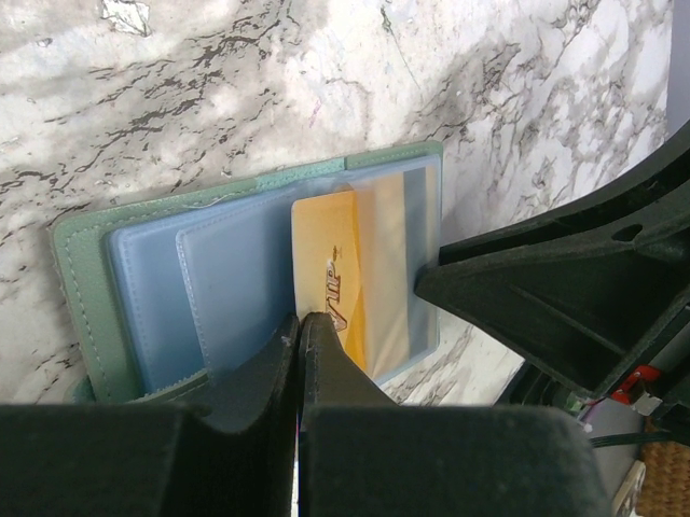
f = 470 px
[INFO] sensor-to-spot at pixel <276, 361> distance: 99 mm.
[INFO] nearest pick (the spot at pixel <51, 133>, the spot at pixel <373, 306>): The spot at pixel <51, 133>.
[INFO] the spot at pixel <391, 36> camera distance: 182 mm.
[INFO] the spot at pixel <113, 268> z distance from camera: 119 mm.
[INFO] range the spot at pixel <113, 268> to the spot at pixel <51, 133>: 35 mm.
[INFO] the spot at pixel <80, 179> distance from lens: 113 mm.
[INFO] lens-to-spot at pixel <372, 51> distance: 176 mm.
